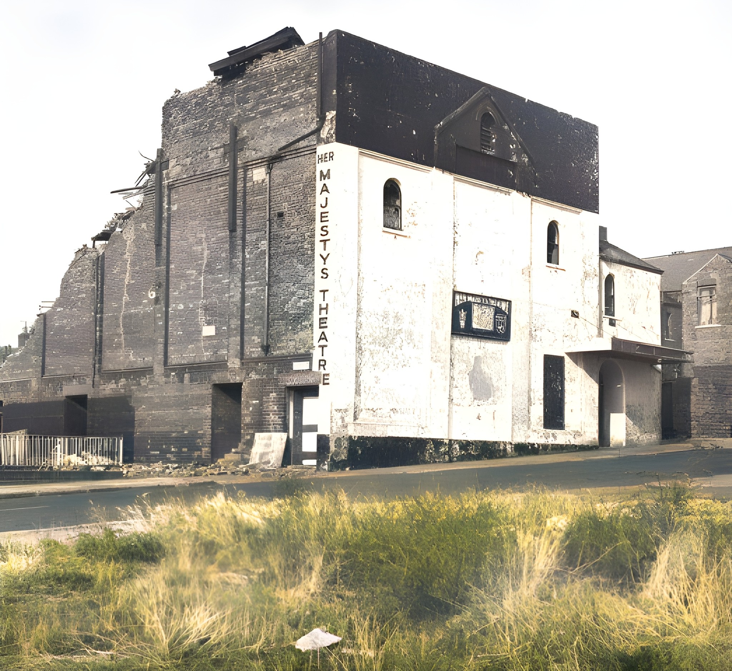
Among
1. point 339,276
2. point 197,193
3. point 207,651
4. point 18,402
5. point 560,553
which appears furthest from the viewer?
point 18,402

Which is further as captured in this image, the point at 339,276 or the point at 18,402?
the point at 18,402

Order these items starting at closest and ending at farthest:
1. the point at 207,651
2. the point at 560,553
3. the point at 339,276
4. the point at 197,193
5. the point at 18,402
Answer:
1. the point at 207,651
2. the point at 560,553
3. the point at 339,276
4. the point at 197,193
5. the point at 18,402

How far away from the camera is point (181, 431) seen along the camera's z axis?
25.9 meters

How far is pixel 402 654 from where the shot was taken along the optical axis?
6.05 m

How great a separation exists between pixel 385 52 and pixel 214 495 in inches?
630

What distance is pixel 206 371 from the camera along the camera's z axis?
25.6 m

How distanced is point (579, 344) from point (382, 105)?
1067 cm

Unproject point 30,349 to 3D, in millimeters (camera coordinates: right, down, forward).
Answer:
(-12980, 547, 33000)

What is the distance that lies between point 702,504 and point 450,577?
423cm

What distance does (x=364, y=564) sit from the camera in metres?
7.89

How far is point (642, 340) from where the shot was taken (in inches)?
1267

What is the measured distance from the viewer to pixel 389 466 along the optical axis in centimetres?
2275

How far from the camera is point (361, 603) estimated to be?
7234 millimetres

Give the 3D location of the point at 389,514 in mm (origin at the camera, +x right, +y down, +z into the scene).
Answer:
(245, 1908, 9070)

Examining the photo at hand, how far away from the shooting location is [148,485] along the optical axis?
2011 cm

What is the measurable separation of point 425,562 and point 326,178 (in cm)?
1621

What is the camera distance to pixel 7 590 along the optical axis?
25.3 feet

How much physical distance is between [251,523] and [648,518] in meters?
4.18

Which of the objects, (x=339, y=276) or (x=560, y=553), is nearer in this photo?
(x=560, y=553)

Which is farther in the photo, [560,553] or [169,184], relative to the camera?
[169,184]

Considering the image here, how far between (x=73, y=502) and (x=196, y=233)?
12216 mm

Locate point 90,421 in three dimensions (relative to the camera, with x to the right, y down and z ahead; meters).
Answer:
(-9.43, 2.93, 29.20)
